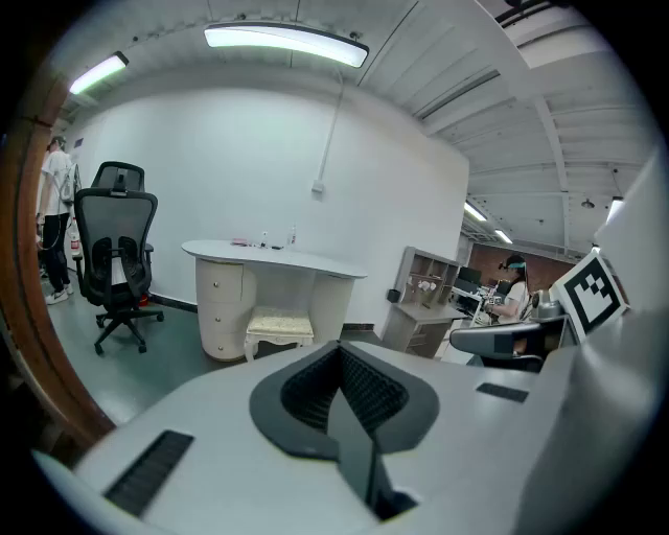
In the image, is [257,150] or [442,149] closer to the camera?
[257,150]

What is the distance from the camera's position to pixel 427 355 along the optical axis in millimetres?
1702

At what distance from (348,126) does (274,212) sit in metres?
1.06

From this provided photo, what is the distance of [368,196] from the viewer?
138.1 centimetres

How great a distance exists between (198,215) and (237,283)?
2.681 feet

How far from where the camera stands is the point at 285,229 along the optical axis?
4.112ft

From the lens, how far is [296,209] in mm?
1243

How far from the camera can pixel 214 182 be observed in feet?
3.32

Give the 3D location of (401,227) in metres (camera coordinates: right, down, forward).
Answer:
(0.686, -0.397, 1.535)

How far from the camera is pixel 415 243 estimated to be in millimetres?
1625

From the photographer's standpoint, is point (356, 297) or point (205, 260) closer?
point (205, 260)

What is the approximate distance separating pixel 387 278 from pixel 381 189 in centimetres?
90.0

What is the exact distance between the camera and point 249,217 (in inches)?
45.47

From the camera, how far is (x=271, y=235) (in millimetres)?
1231

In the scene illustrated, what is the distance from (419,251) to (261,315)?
4.874 feet

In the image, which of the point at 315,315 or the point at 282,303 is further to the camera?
the point at 282,303

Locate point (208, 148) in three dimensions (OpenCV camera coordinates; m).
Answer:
(-1.067, -0.984, 0.925)

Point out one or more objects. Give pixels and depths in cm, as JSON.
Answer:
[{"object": "stool", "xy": [279, 329], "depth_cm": 77.6}]
